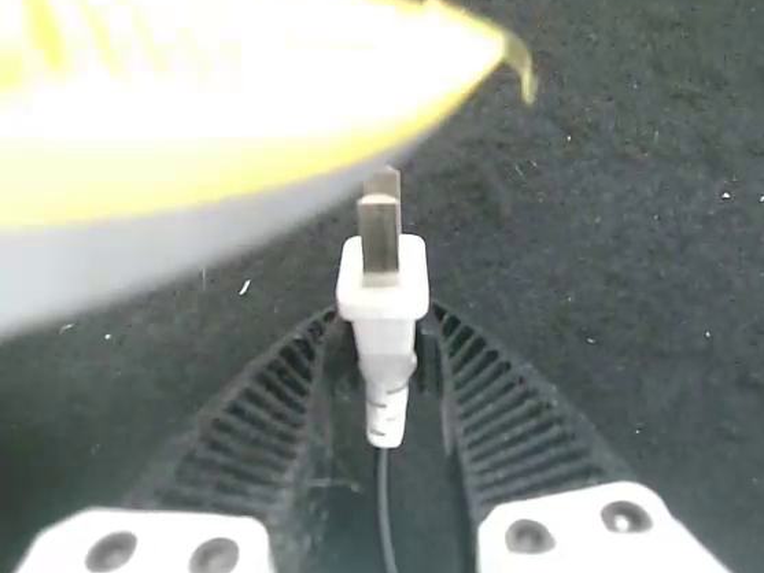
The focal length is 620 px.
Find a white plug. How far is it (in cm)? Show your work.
Position in the image: (382, 288)
Opposite edges: (338, 309), (428, 309)
Size in pixels = 428 - 338 = 90 px
Real size: about 1.6 cm
Depth = focal length * real size / size in pixels = 620 * 1.6 / 90 = 11.0 cm
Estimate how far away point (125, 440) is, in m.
0.157
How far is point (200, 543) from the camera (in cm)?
7.1
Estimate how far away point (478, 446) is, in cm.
9.0
